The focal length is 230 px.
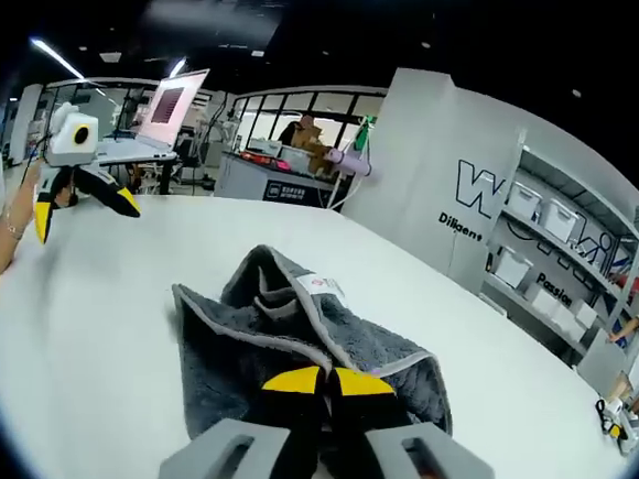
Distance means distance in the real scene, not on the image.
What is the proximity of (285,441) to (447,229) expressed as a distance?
2.56 metres

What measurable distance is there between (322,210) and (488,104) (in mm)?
2403

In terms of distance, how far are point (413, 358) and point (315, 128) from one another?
287.0 cm

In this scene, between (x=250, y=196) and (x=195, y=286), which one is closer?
(x=195, y=286)

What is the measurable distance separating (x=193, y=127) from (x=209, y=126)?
1.149 feet

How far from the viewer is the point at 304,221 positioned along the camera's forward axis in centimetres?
77.2

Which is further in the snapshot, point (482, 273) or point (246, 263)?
point (482, 273)

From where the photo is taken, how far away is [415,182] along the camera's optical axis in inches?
93.08

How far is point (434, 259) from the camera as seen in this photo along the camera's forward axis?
229.1 centimetres

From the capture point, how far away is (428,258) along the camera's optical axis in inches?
92.05

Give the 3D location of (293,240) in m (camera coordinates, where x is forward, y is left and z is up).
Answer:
(0.579, 0.065, -0.003)

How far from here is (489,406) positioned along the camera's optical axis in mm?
211

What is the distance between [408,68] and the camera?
220.0 centimetres

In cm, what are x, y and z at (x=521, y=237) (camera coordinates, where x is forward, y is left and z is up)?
(165.6, -199.0, 7.0)

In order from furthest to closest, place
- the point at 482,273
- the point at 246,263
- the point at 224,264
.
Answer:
the point at 482,273
the point at 224,264
the point at 246,263

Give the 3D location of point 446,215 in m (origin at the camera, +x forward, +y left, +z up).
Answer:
(2.203, -1.346, 0.279)

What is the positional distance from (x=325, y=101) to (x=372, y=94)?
101.1 centimetres

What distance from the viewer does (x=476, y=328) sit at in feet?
1.48

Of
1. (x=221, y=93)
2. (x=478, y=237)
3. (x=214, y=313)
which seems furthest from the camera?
(x=221, y=93)

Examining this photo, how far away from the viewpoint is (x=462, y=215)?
6.887 feet

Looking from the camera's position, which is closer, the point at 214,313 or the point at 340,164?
the point at 214,313

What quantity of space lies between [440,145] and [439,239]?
1045mm

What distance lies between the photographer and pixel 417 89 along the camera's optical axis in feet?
7.19
